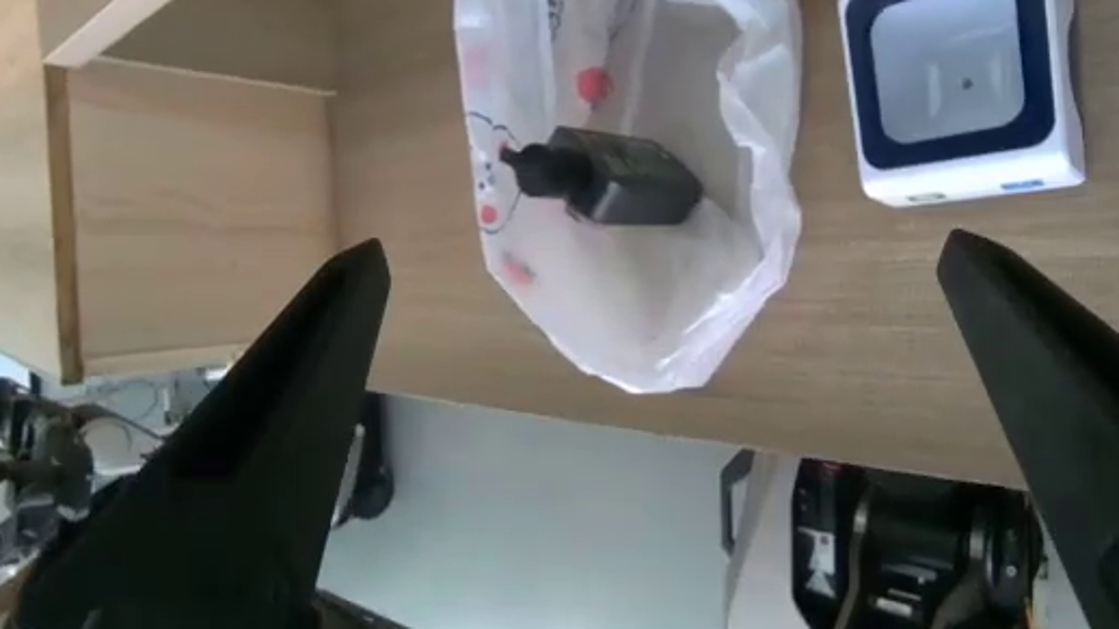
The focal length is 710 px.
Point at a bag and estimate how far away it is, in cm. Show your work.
Pixel: (662, 299)
Opposite edges: (472, 151), (791, 151)
Size in the image = 791 - 472 = 319 px
Real size ~ 19.7 cm
Depth = focal length * real size / size in the image = 710 * 19.7 / 319 = 43.8 cm
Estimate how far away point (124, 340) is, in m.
0.659
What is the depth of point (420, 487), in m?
1.969
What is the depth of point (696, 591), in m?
1.403
